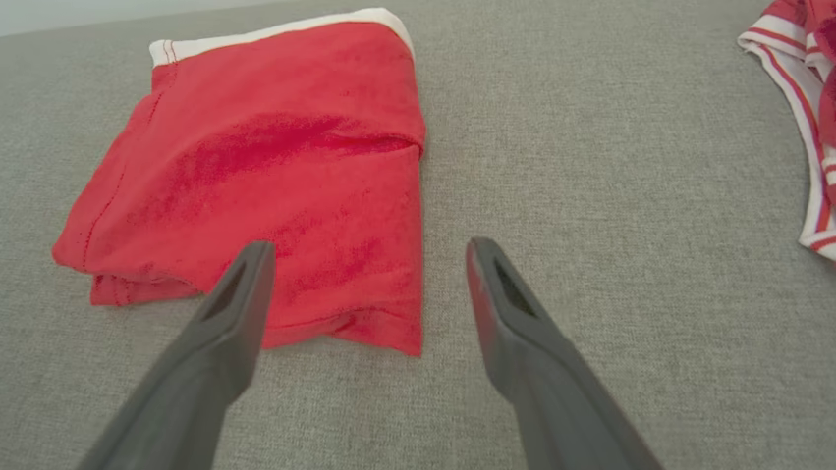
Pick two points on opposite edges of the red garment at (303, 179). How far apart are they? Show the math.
Physical size ~ 16.3 cm
Endpoints: (93, 176), (419, 182)
Size in the image = sqrt((419 - 93)**2 + (182 - 176)**2) = 326 px
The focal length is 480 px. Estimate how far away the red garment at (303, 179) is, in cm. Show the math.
Distance from the camera = focal length * physical size / size in the image = 480 * 16.3 / 326 = 24.0 cm
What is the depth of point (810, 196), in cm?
20.0
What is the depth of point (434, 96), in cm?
28.3
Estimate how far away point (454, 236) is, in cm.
22.1
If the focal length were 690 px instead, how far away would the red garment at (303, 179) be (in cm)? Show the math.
Distance from the camera = focal length * physical size / size in the image = 690 * 16.3 / 326 = 34.5 cm
